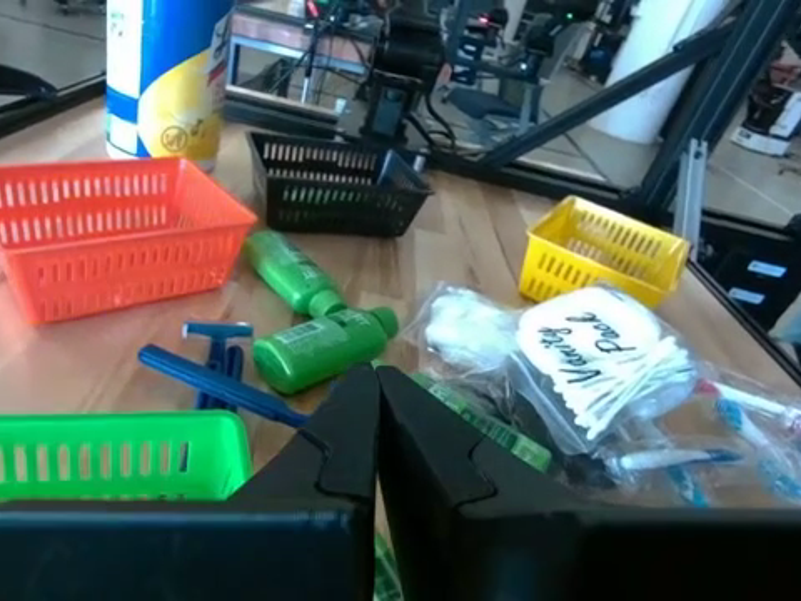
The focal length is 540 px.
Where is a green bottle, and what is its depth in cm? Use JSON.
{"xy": [289, 269], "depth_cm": 38.0}
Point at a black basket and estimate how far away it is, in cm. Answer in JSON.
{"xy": [337, 189], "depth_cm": 45.7}
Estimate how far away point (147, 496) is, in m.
0.213
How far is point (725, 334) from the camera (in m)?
0.485
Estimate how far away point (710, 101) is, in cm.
63.8
